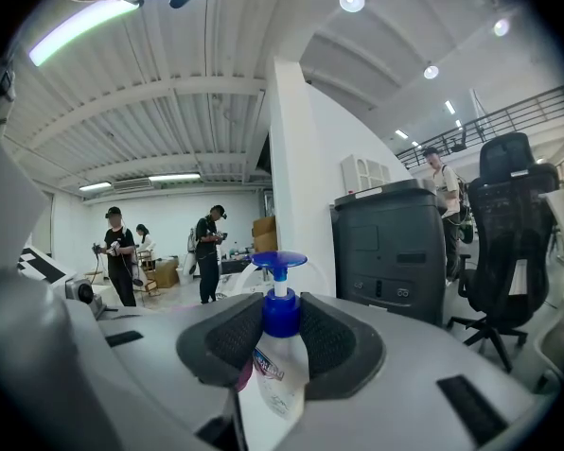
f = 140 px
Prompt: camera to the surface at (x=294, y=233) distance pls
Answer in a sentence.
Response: From the lens, the surface at (x=294, y=233) is about 28.3 in away.

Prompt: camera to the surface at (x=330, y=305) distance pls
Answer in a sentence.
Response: From the lens, the surface at (x=330, y=305) is about 3.2 in away.

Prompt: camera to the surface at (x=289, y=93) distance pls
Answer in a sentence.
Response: From the lens, the surface at (x=289, y=93) is about 30.5 in away.

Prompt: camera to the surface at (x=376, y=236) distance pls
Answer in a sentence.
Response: From the lens, the surface at (x=376, y=236) is about 24.2 in away.

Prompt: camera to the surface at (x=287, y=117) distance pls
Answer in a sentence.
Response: From the lens, the surface at (x=287, y=117) is about 29.6 in away.

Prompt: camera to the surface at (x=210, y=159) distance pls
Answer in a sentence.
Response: From the lens, the surface at (x=210, y=159) is about 104.0 in away.

